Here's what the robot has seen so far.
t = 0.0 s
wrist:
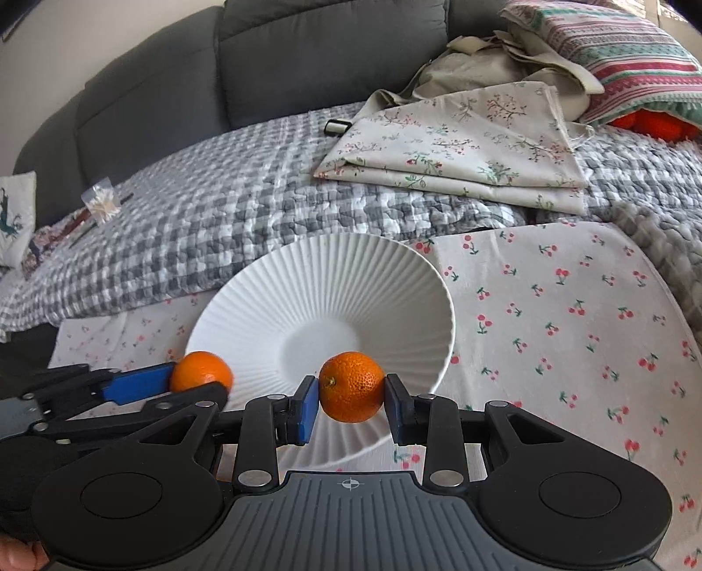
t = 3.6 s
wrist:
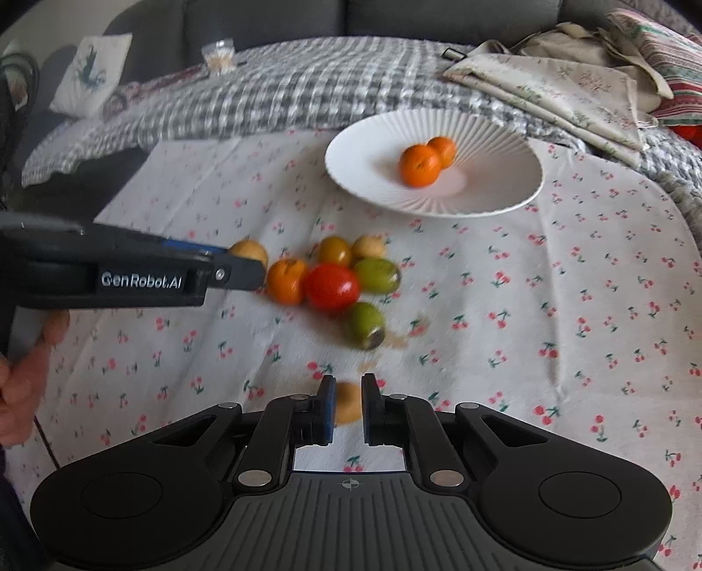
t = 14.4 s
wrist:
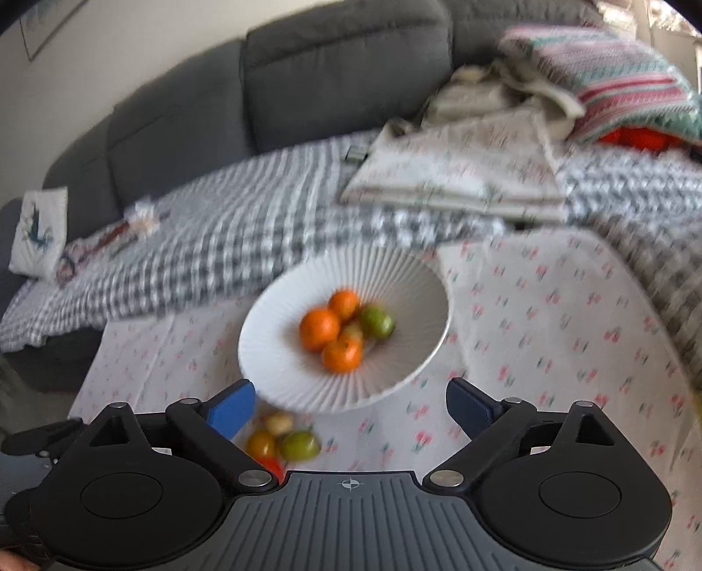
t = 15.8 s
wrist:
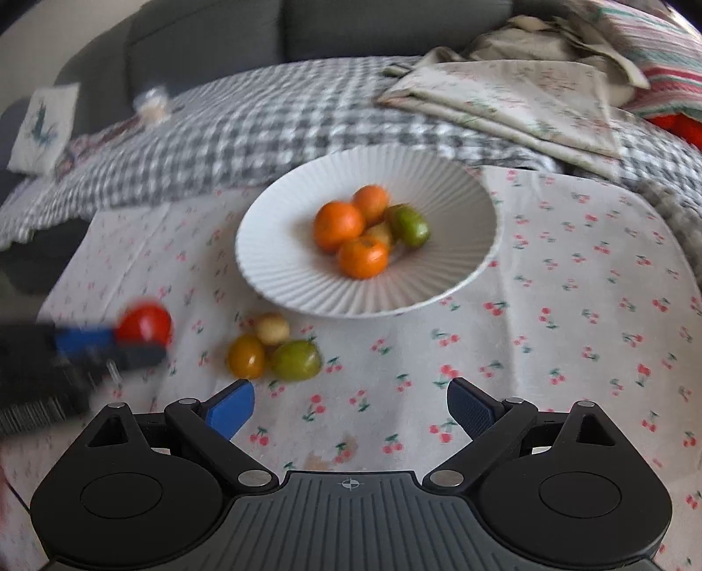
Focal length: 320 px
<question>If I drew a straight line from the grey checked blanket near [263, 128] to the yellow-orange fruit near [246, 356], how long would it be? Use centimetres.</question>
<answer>Around 30.5cm</answer>
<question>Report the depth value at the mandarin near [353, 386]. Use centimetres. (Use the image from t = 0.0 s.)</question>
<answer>Around 12.7cm</answer>
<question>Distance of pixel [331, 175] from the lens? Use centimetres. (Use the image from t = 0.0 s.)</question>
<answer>Around 34.5cm</answer>
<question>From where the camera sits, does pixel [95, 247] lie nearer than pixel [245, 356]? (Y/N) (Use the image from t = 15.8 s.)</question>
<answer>N</answer>
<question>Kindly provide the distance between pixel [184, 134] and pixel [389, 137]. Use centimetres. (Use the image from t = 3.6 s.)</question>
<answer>Around 36.6cm</answer>
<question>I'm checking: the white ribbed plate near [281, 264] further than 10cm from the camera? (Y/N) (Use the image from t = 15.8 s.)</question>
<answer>Y</answer>
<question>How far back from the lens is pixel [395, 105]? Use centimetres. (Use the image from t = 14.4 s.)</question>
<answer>Around 69.2cm</answer>
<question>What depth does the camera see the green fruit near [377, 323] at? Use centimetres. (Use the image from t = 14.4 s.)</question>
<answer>Around 30.1cm</answer>
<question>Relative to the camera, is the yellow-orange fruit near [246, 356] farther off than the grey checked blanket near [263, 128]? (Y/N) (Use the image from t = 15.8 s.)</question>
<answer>N</answer>
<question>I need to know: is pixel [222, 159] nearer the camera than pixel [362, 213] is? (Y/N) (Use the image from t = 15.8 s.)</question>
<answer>N</answer>
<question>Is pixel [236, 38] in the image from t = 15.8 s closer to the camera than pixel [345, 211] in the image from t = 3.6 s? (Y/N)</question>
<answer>N</answer>
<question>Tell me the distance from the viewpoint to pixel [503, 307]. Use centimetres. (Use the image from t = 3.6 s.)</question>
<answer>Around 22.5cm</answer>
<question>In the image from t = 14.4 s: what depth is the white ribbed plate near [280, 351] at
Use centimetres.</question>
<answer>Around 33.2cm</answer>
